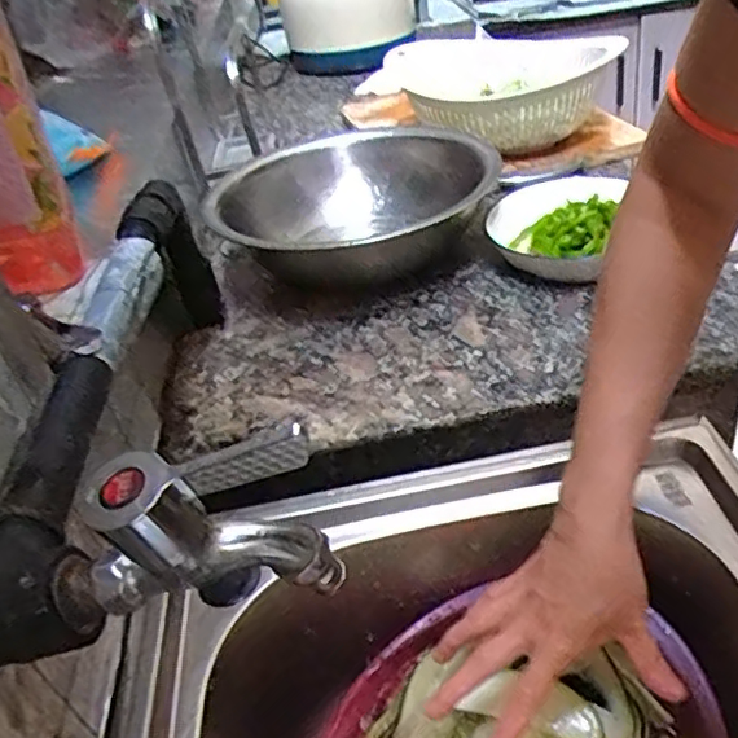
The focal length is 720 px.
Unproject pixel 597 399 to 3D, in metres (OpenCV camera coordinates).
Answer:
(0.132, 0.018, 0.402)

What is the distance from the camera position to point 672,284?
389 millimetres

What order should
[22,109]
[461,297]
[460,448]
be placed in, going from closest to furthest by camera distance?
[22,109] < [460,448] < [461,297]

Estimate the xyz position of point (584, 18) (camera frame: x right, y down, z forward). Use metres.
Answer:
(0.466, -0.754, 1.518)

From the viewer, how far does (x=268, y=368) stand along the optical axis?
589 mm

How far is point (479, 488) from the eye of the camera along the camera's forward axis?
1.510 feet

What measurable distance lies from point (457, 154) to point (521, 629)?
48.5 cm

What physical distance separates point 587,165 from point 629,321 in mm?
458

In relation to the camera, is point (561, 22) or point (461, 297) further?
point (561, 22)

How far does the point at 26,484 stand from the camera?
32.0 cm

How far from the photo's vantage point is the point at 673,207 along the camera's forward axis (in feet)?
1.250

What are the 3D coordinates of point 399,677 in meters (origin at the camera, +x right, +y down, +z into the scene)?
(0.021, 0.205, 0.473)

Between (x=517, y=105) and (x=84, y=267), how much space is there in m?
0.469

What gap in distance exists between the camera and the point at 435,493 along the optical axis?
460 mm

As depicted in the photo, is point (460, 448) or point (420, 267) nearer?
point (460, 448)

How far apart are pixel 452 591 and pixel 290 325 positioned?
27.2 cm

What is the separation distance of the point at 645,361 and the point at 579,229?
0.246 m

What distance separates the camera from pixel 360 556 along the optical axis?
0.467 meters

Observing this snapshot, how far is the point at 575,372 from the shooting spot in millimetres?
519

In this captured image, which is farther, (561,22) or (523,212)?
(561,22)

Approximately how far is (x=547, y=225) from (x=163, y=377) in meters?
0.360

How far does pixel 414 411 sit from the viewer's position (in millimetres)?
513

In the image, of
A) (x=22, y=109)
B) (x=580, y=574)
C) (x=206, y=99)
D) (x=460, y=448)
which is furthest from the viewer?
(x=206, y=99)
